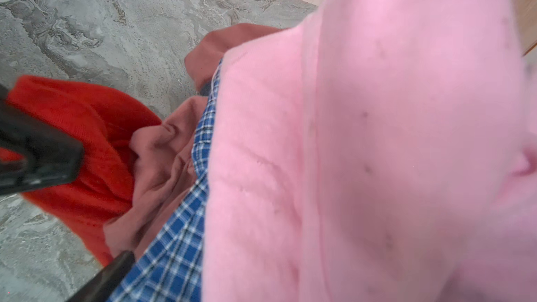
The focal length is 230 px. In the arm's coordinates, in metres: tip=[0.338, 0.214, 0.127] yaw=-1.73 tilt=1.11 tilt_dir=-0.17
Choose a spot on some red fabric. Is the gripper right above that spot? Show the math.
Red fabric: pixel (73, 111)
Where the gripper would land: (242, 287)
Offset right in the picture: about -0.065 m
Offset up in the picture: about 0.042 m
Picture right, in the arm's axes = (cos(yaw), sin(yaw)) = (cos(-1.73), sin(-1.73)) = (-0.159, -0.987)
Picture up, in the arm's axes = (-sin(yaw), cos(yaw)) = (0.987, -0.159)
Move = offset right * picture right + offset up * picture up = -0.065 * (-0.159, -0.987) + 0.042 * (0.987, -0.159) = (0.052, 0.057) m
New position = tip + move = (0.338, 0.214) + (0.052, 0.057) = (0.390, 0.271) m
Distance to move = sqrt(0.052^2 + 0.057^2) = 0.077 m
Lined up (within 0.02 m)? 0.077 >= 0.02, so no
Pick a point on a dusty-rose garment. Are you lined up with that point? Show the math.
Dusty-rose garment: pixel (165, 176)
Where the gripper would land: (242, 287)
Offset right in the picture: about -0.038 m
Offset up in the picture: about 0.034 m
Picture right, in the arm's axes = (cos(yaw), sin(yaw)) = (cos(-1.73), sin(-1.73)) = (-0.159, -0.987)
Picture up, in the arm's axes = (-sin(yaw), cos(yaw)) = (0.987, -0.159)
Move = offset right * picture right + offset up * picture up = -0.038 * (-0.159, -0.987) + 0.034 * (0.987, -0.159) = (0.040, 0.032) m
New position = tip + move = (0.338, 0.214) + (0.040, 0.032) = (0.378, 0.246) m
Distance to move = sqrt(0.040^2 + 0.032^2) = 0.051 m
Lined up (within 0.02 m)? 0.051 >= 0.02, so no
